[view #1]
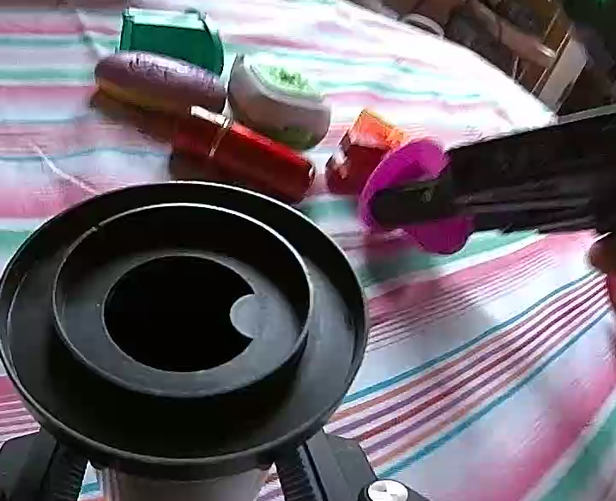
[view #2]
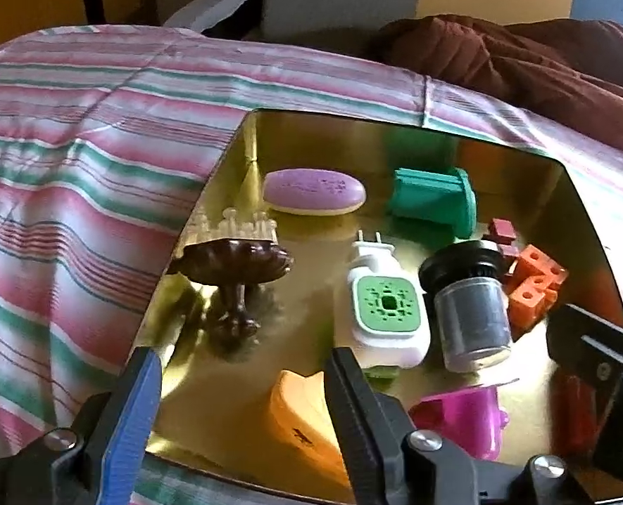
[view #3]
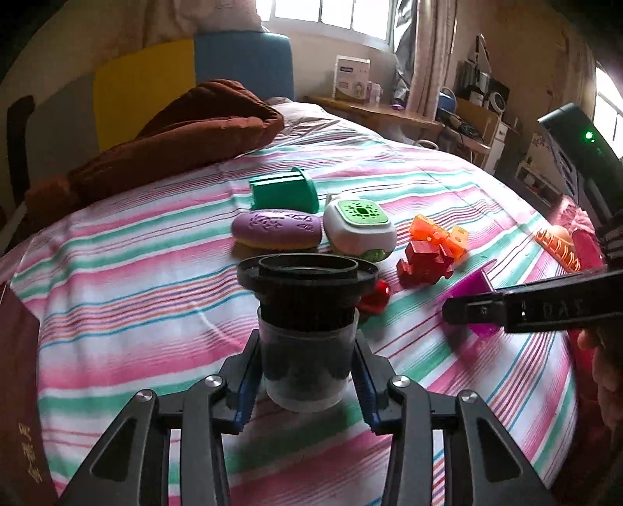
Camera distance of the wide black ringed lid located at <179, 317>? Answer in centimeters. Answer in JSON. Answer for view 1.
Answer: {"answer_cm": 9.9}
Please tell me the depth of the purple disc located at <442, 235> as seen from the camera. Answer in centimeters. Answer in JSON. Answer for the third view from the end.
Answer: {"answer_cm": 24.0}
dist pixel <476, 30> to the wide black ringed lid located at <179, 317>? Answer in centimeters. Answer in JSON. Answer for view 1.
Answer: {"answer_cm": 186.6}
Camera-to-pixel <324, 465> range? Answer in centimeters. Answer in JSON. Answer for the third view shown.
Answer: {"answer_cm": 8.8}
